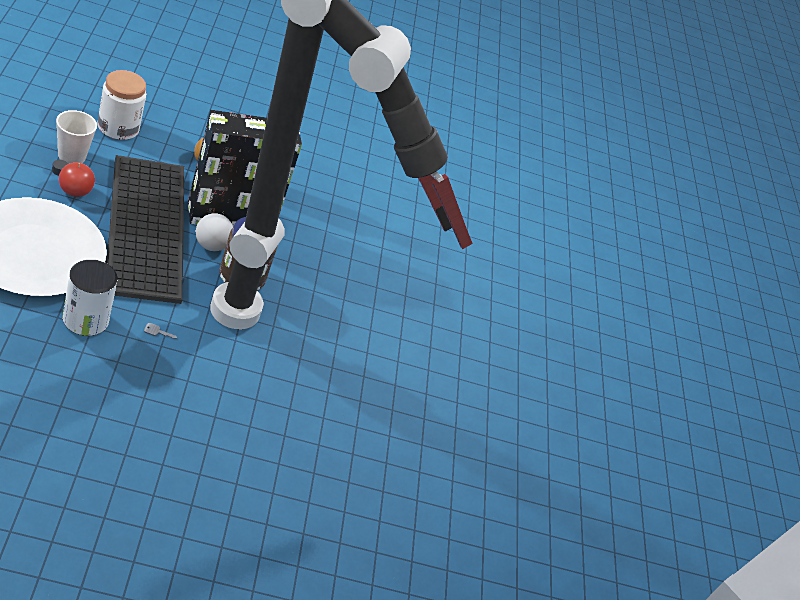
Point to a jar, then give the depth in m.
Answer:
[122,105], 2.118 m

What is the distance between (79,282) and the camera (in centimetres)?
175.1

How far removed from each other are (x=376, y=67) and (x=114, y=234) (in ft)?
2.25

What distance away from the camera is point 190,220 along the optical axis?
207.7 cm

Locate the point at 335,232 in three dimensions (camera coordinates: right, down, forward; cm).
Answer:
(-12.6, -13.2, 219.4)

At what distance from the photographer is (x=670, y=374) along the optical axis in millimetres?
2214

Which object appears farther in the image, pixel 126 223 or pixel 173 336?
pixel 126 223

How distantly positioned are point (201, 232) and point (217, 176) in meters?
0.10

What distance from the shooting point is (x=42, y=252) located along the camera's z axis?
6.279 ft

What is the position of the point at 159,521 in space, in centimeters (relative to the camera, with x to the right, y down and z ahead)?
(-35.0, 32.2, 163.1)

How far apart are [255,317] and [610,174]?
108.2cm

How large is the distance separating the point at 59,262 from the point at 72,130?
0.32m

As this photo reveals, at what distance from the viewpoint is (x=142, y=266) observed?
1.95m

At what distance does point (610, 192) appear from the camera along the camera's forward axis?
2593 millimetres

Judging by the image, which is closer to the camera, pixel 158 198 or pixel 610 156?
pixel 158 198

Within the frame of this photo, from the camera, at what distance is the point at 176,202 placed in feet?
6.84

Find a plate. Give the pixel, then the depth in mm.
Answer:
(44, 245), 1926 mm

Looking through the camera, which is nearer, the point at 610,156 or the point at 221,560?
the point at 221,560

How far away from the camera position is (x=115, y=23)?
2444mm
